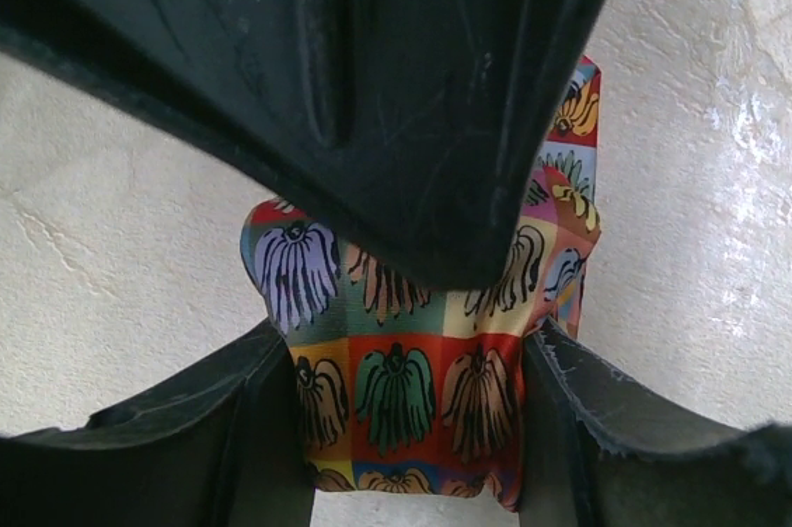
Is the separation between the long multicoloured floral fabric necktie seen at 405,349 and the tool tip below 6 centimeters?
yes
